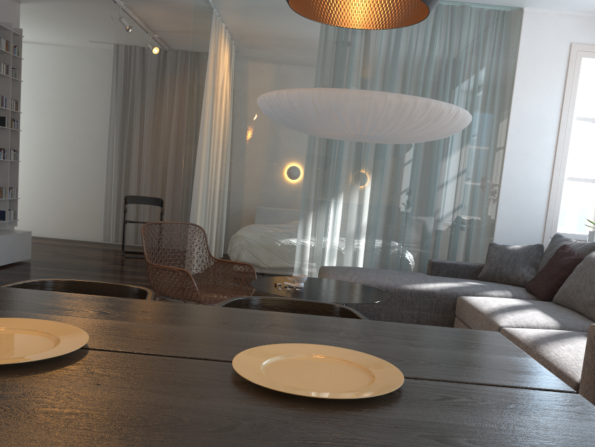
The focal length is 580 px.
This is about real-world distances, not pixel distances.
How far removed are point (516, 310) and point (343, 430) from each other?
294 cm

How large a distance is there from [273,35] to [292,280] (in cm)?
263

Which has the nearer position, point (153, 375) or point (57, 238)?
point (153, 375)

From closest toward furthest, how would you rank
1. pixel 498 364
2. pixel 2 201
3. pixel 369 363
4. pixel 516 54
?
pixel 369 363
pixel 498 364
pixel 516 54
pixel 2 201

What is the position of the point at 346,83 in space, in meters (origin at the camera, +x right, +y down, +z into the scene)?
(0.43, -1.24, 5.22)

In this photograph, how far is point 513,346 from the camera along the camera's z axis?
1.58m

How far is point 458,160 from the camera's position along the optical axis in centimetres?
523

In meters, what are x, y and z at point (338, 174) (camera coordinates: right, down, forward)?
(0.37, -0.43, 5.27)

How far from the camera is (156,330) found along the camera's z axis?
4.70 feet

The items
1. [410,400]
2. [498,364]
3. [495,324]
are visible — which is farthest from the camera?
[495,324]

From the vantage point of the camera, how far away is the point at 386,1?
131 cm

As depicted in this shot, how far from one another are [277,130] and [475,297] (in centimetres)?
233

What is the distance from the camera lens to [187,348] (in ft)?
4.26

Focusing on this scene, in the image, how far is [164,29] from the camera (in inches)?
281

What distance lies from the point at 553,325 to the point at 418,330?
6.27 ft

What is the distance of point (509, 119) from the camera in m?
5.20

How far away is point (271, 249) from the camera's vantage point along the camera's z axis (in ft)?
17.5

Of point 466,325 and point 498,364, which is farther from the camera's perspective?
point 466,325

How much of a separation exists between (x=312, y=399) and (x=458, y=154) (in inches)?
178

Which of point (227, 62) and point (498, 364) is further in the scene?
point (227, 62)

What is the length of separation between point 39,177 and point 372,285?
6337mm

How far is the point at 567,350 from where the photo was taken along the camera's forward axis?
2639mm

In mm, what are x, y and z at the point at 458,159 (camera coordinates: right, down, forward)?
(1449, -569, 5230)
